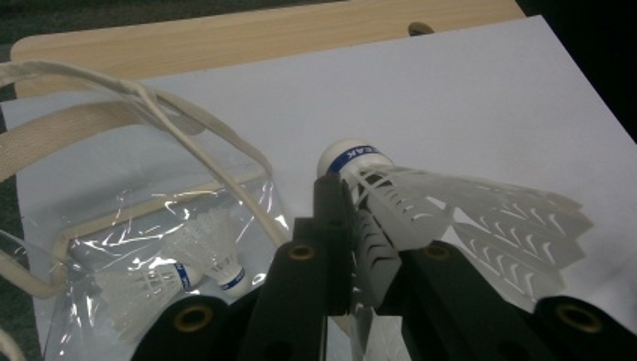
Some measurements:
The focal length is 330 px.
Looking at this photo, what's the depth of pixel (27, 140), in cm? Return JSON. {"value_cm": 22.1}
Which object has the greater depth, pixel (110, 45) or pixel (182, 257)? Return JSON. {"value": "pixel (110, 45)"}
What is the true 3D distance from pixel (182, 257) to pixel (110, 45), in cm? Return JSON. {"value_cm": 28.8}
Pixel (68, 68) farther than pixel (230, 336) by, in cm? Return JSON. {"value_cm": 12.1}
